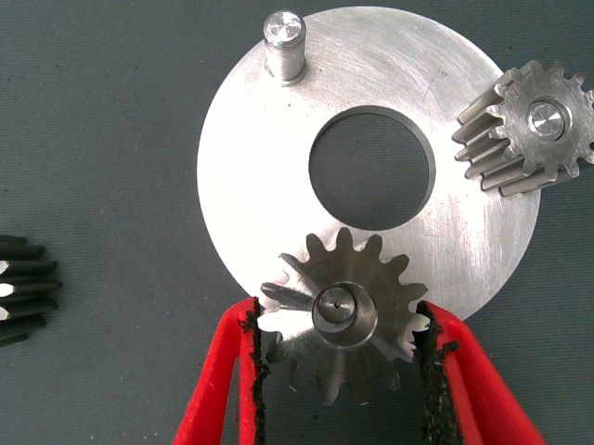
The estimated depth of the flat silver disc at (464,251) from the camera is 14 cm.
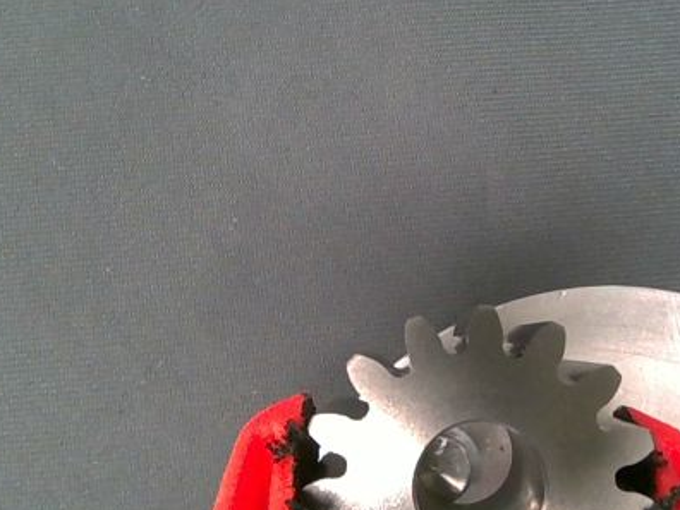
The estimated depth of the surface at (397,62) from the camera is 14 cm.
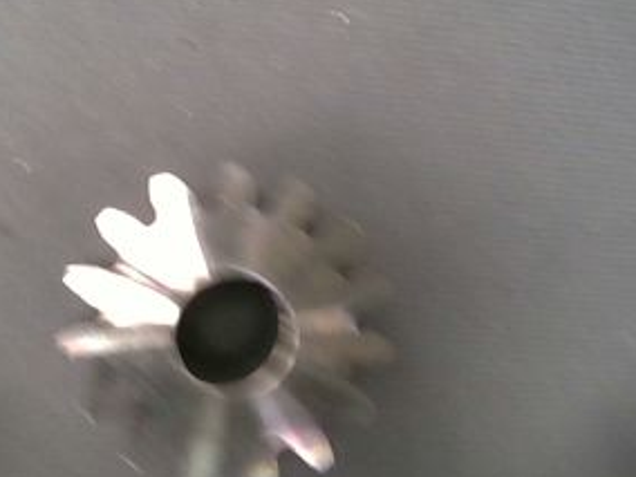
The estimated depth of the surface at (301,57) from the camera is 13 cm.
